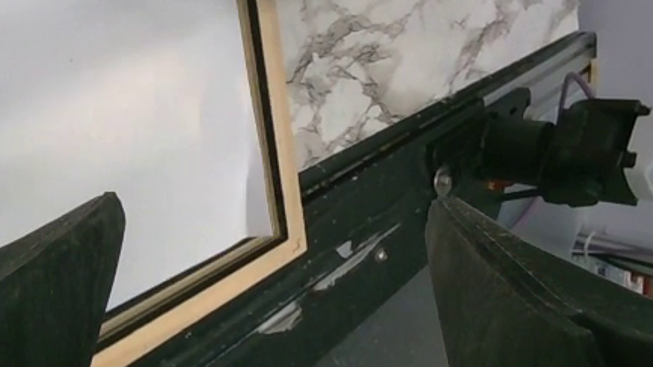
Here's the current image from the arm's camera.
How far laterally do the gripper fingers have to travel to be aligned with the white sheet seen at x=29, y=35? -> 115 millimetres to the left.
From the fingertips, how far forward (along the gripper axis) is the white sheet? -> 120 millimetres.
